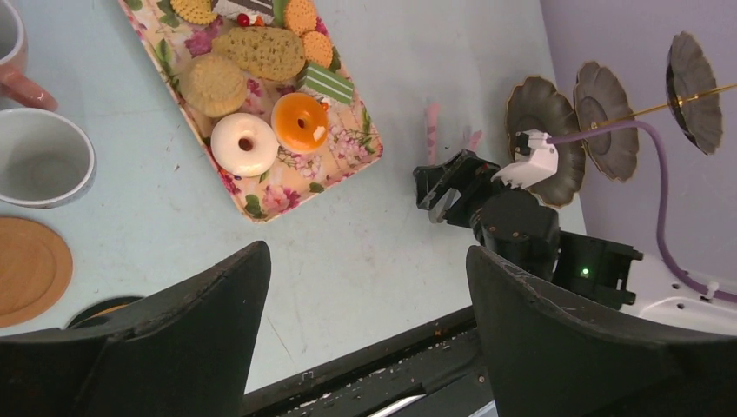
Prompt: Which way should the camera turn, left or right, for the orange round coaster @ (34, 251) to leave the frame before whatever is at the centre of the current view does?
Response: right

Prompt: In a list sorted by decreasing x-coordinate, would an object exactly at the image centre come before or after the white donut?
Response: before

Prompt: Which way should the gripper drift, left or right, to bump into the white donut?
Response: left

